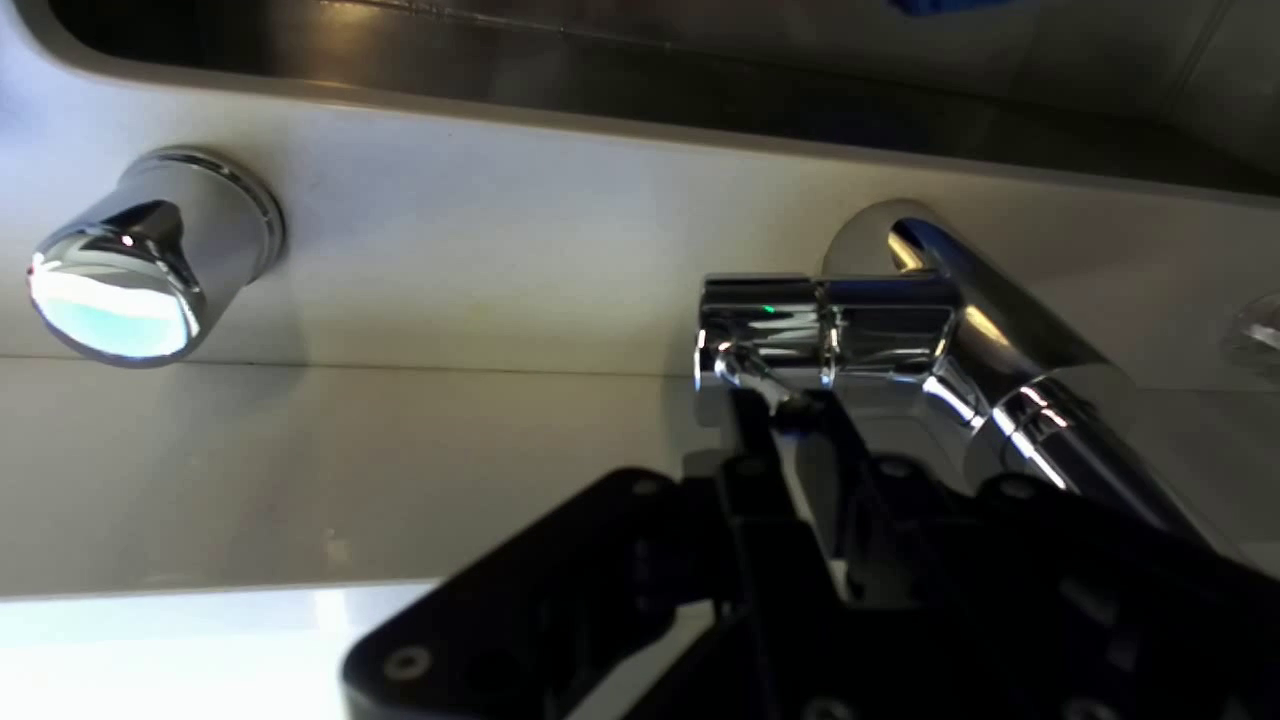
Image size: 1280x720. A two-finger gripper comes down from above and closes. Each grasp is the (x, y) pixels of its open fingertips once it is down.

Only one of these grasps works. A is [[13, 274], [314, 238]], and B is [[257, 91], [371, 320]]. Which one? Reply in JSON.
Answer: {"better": "A", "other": "misses"}

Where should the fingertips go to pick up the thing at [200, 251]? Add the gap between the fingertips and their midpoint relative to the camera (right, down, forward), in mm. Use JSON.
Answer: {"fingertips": [[42, 171], [274, 309]], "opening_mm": 64, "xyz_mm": [-135, -33, 208]}

